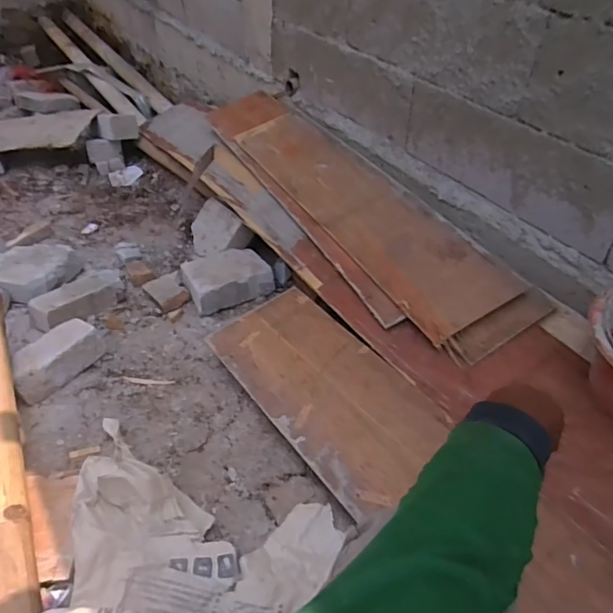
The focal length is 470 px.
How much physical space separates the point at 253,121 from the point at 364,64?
0.442m

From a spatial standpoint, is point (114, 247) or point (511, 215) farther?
point (114, 247)

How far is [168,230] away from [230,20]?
88.8 centimetres

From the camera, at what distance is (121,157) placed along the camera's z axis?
6.680 feet

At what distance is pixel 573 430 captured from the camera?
0.819 meters

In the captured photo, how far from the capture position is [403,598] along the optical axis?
223 millimetres

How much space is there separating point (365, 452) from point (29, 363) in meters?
0.728

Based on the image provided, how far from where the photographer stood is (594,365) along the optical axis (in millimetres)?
853

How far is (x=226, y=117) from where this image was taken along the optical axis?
5.517 ft

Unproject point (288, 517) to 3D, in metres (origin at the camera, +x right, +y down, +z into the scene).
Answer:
(-0.030, 0.357, 0.794)

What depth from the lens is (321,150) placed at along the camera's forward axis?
143.3 cm

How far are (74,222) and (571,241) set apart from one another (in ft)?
5.027

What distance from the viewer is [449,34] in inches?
43.14

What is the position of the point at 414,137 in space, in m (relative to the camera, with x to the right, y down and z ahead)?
(0.286, -0.449, 1.248)

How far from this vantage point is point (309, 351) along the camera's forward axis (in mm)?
997

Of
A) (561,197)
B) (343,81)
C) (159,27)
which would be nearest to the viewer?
(561,197)

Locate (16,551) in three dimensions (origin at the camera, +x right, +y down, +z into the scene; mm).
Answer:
(-431, 363, 696)

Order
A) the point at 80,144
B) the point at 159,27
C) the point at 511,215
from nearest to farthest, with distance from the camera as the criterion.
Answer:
the point at 511,215
the point at 80,144
the point at 159,27

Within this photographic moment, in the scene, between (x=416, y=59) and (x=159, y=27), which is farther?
(x=159, y=27)

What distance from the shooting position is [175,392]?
1.024 m

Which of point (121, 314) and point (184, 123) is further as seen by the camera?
point (184, 123)

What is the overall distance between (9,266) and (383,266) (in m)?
1.025

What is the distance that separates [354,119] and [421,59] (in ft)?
1.104
